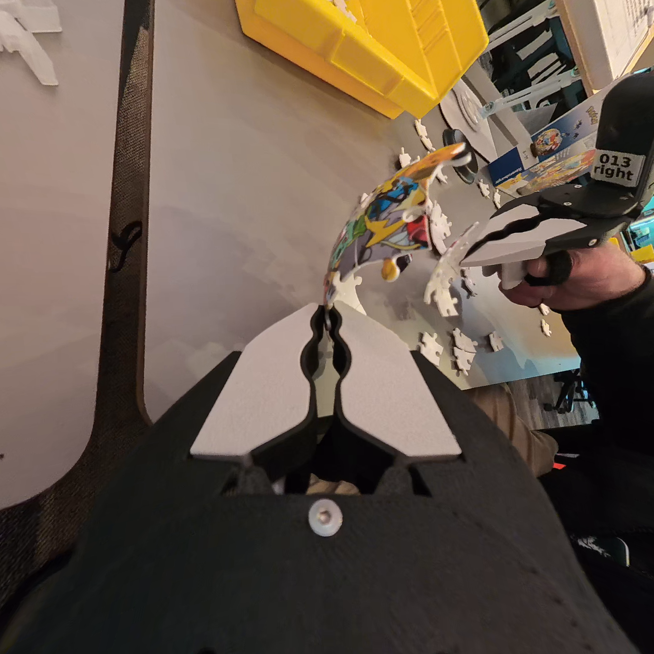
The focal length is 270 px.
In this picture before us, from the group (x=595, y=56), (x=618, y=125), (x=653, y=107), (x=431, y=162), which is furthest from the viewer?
(x=595, y=56)

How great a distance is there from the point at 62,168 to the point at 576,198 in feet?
1.251

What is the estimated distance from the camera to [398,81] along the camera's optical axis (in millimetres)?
253

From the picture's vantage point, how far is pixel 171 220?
14.6cm

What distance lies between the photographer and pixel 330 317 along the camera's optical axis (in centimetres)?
12.0

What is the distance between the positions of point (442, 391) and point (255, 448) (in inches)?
2.09

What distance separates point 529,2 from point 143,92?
13.175ft

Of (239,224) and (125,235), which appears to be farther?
(239,224)

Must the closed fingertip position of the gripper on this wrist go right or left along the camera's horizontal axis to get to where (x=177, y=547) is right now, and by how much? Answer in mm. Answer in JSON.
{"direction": "left", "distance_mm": 25}

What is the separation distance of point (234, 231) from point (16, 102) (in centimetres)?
10.6

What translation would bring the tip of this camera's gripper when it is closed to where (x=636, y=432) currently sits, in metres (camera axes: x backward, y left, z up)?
(-0.192, -0.378, -0.139)

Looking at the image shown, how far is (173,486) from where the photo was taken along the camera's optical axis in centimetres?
5.7

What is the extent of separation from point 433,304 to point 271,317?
189 millimetres

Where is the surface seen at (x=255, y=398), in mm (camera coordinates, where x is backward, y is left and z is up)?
(-77, 20, -20)

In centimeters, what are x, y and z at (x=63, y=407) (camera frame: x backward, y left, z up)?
(-11.4, 10.9, -3.3)

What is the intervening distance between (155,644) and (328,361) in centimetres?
15.4

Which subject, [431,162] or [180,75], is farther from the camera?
[180,75]

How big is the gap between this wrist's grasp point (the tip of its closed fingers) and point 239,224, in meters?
0.081

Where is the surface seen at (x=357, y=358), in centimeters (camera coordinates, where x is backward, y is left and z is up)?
(-9.1, -1.0, -1.0)

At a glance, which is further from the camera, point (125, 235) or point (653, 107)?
point (653, 107)

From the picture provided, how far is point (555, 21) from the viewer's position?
2.076m

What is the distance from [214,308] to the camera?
14.9 centimetres

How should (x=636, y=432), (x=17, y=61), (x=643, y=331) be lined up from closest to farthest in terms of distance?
(x=17, y=61), (x=643, y=331), (x=636, y=432)

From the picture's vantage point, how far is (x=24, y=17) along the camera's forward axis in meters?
0.132

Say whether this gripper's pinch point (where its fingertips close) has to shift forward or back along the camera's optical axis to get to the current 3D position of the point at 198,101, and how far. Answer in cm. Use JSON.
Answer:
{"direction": "forward", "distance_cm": 2.9}

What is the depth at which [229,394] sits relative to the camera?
0.078 metres

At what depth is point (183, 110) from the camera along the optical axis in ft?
0.540
